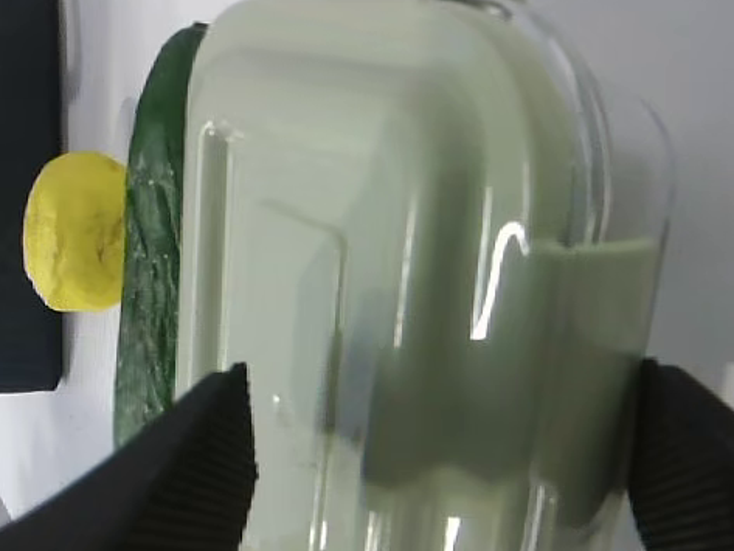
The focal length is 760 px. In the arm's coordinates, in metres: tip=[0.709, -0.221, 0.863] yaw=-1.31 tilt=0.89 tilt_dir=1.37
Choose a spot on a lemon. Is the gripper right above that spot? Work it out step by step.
Lemon: at (73, 221)
Where the gripper would land: (436, 418)
Error right in the picture ~ -0.230 m
Error up in the picture ~ 0.028 m
Picture right, in the arm's axes = (cos(yaw), sin(yaw)) = (cos(-1.31), sin(-1.31)) = (0.258, -0.966)
Picture up, in the arm's axes = (-sin(yaw), cos(yaw)) = (0.966, 0.258)
Move = error right * picture right + error up * picture up = -0.230 * (0.258, -0.966) + 0.028 * (0.966, 0.258) = (-0.032, 0.229) m
New position = tip + move = (0.709, -0.221) + (-0.032, 0.229) = (0.677, 0.008) m
Length of the move = sqrt((-0.032)**2 + 0.229**2) = 0.231 m
Lined up (within 0.02 m)? 0.231 >= 0.02, so no
